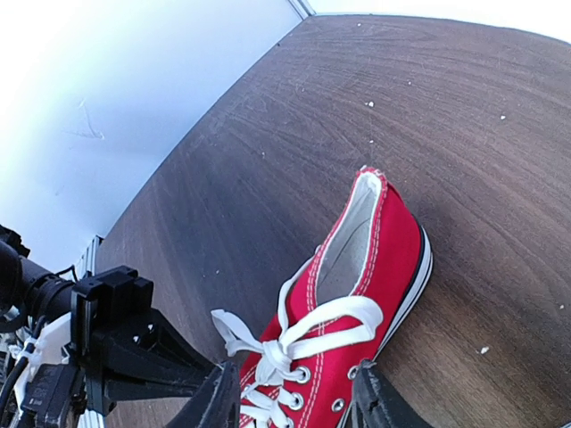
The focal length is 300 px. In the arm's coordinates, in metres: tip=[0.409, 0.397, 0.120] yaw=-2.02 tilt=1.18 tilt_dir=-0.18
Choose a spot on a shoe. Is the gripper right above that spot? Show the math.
Shoe: pixel (345, 302)
Spot straight below the gripper: (386, 388)
Offset right in the picture ≈ 0.005 m (measured parallel to the ground, though from here the point appears left of the landing spot)
Offset up in the picture ≈ 0.039 m
Picture right, in the arm's axes = (cos(yaw), sin(yaw)) = (cos(-2.02), sin(-2.02)) = (-0.434, -0.901)
Picture up, in the arm's axes = (-sin(yaw), cos(yaw)) = (0.901, -0.434)
Move = offset right × picture right + offset up × picture up = 0.005 × (-0.434, -0.901) + 0.039 × (0.901, -0.434) = (0.033, -0.021) m
Target = tip + move = (0.409, 0.397) + (0.033, -0.021) = (0.442, 0.376) m
Length of the move = √(0.033² + (-0.021)²) = 0.039 m
Lined up (within 0.02 m)? 0.039 ≥ 0.02, so no
